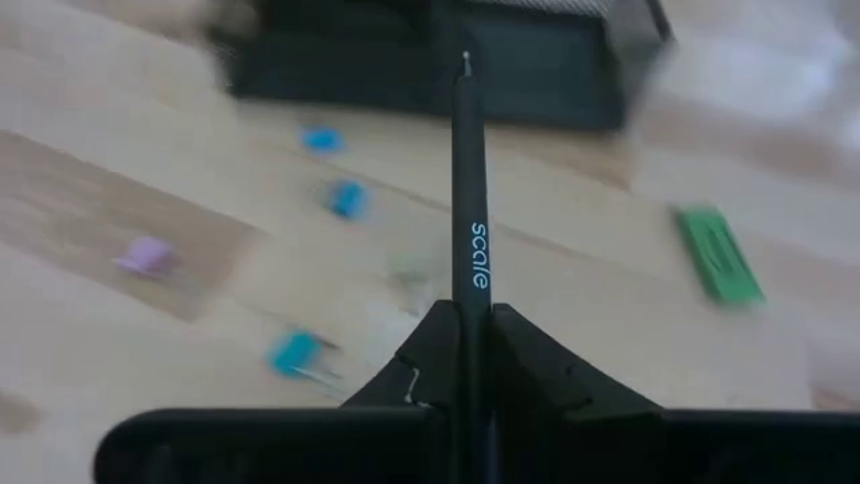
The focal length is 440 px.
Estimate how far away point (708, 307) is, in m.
0.180
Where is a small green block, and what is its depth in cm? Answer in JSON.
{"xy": [727, 276], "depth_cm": 18.2}
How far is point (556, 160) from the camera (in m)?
0.216
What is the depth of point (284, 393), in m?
0.153
